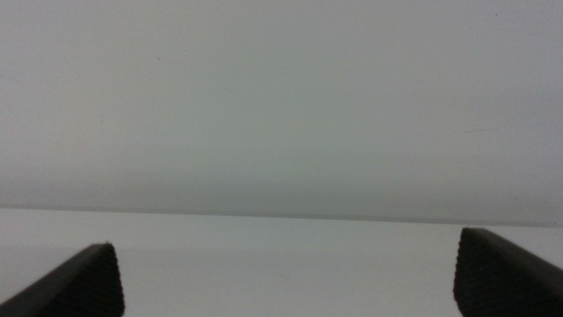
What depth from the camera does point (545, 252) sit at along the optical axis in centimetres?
57.6

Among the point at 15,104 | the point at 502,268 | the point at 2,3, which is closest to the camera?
the point at 502,268

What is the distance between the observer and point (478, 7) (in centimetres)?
59.0

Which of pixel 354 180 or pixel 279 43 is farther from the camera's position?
pixel 354 180

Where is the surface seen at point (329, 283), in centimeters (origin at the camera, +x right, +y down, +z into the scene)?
(5.3, 13.6, 47.7)

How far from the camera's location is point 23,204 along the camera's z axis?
26.08 inches

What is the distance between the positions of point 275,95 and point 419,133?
0.221 m

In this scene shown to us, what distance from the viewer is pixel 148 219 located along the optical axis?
0.571 metres

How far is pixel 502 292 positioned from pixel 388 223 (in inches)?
21.13

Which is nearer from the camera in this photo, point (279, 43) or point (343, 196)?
point (279, 43)

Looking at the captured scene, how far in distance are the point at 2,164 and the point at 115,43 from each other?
0.253 metres

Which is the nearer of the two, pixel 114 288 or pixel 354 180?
pixel 114 288

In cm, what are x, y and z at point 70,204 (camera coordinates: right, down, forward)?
(-32.4, 7.0, 66.7)

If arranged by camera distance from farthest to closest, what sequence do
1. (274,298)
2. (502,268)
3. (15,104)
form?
(15,104) → (274,298) → (502,268)

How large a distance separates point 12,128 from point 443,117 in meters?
0.620

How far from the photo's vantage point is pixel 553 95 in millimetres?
639

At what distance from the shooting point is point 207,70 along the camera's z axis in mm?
603

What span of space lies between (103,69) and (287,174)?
0.982 ft

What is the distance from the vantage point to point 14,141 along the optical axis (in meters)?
0.625

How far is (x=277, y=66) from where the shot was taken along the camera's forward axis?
607 mm

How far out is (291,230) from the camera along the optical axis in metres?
0.578

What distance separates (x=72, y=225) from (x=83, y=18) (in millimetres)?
268

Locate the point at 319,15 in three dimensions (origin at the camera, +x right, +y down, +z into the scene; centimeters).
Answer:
(5.0, -19.0, 58.6)
